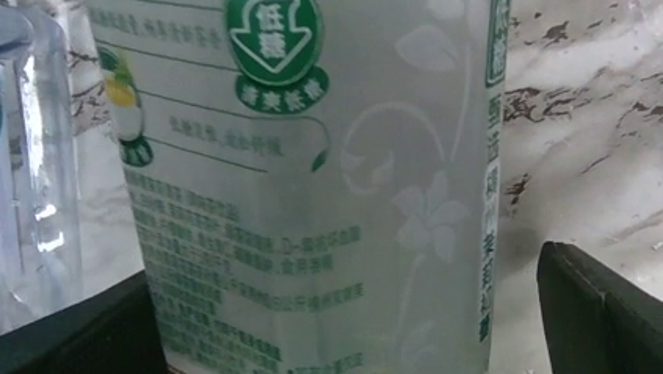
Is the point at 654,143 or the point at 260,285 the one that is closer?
the point at 260,285

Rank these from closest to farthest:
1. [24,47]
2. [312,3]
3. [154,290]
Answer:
[312,3], [154,290], [24,47]

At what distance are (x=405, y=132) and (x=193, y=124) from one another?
0.022 m

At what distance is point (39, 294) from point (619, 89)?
15.0 cm

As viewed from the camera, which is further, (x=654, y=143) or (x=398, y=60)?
(x=654, y=143)

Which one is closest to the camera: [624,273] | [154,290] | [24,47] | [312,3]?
[312,3]

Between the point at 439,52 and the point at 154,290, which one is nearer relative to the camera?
the point at 439,52

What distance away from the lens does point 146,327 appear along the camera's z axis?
114 mm

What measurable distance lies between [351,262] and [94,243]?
11.2cm

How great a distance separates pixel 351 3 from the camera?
6.6 cm

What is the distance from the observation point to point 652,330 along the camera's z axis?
3.53 inches

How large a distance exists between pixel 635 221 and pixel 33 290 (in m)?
0.149

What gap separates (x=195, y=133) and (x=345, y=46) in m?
0.019

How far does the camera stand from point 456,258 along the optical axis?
0.085 metres

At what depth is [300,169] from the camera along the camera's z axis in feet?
0.236

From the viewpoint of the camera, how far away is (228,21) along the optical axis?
0.067m

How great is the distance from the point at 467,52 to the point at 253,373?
0.046 m

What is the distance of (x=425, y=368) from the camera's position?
8.8 centimetres

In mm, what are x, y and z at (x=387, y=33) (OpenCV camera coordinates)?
(6, -16, 69)

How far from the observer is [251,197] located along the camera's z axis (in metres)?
0.074

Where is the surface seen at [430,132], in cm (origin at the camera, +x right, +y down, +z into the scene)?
(1.1, -0.6, 7.5)

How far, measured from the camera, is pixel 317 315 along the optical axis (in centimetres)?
7.9

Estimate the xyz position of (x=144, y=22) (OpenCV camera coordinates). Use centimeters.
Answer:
(-1.9, -1.7, 7.1)
